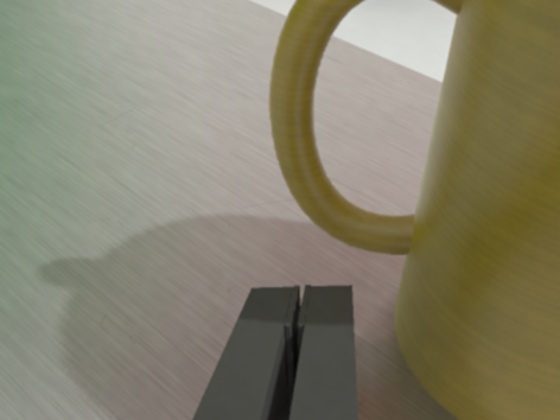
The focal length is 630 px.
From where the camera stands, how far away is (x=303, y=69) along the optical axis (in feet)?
0.43

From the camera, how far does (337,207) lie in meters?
0.15

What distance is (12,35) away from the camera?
0.982ft

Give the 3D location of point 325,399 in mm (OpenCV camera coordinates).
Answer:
(6, 26, 88)

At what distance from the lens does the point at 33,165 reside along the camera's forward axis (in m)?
0.22

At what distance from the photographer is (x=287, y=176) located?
5.80 inches

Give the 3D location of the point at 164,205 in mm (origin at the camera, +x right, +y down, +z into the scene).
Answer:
(-35, -1, 204)

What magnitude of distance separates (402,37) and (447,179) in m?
1.92

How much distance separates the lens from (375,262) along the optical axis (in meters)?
0.19

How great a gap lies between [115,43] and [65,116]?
6.9cm

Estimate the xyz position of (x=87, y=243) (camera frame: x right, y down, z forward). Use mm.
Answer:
(-54, 10, 188)

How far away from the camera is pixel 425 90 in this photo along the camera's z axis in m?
0.28

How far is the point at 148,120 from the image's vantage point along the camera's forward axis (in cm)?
24.6

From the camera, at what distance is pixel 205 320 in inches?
6.53
